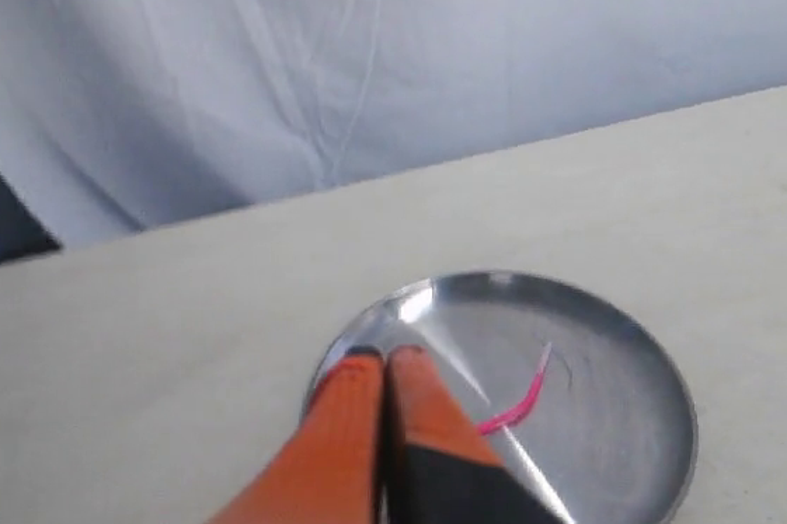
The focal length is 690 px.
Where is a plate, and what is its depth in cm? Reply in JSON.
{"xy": [605, 446], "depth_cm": 45.5}
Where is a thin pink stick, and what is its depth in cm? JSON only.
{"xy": [512, 416], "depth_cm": 48.2}
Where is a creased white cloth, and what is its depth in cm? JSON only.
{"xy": [156, 66], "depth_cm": 79.9}
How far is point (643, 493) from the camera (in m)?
0.42
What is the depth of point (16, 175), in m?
0.80
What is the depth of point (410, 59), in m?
0.84
